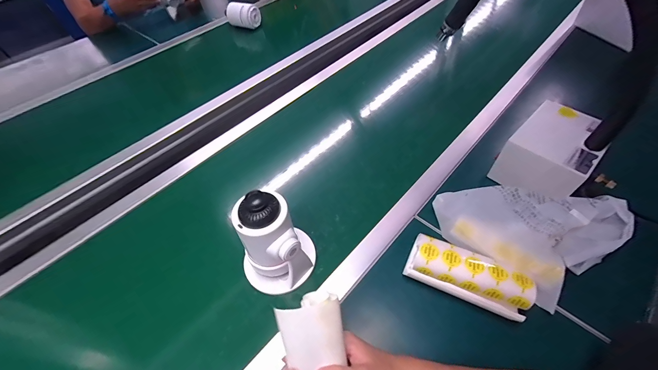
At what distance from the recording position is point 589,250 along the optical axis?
454 mm

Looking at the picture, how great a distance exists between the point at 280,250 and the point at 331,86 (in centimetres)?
100.5

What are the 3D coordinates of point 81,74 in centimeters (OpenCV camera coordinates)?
(-85.1, -38.1, 100.1)

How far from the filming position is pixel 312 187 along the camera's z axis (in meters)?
0.614

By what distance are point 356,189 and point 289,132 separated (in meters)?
0.951

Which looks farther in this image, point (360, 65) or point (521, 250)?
point (360, 65)

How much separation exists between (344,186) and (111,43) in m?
1.364

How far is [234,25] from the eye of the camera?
1.086 m

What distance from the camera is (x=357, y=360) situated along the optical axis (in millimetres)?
343

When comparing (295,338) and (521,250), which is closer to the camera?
(295,338)

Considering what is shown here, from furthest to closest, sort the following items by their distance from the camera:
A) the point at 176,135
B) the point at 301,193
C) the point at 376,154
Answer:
1. the point at 176,135
2. the point at 376,154
3. the point at 301,193

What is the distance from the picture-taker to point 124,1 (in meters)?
1.071

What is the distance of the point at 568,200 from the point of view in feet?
1.568

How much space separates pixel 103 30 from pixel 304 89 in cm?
87.3

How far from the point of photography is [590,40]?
900mm

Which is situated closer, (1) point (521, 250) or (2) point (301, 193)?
(1) point (521, 250)

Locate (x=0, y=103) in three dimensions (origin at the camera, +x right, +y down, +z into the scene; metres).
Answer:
(-1.056, -0.261, 0.935)

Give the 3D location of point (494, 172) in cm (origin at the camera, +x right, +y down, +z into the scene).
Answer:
(33.1, -2.6, 58.1)

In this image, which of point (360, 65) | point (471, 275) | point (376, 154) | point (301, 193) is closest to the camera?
point (471, 275)

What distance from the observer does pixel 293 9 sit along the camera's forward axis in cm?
137.7

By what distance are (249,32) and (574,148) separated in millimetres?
1085

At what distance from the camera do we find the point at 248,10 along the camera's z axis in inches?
41.40

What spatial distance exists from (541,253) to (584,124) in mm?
259
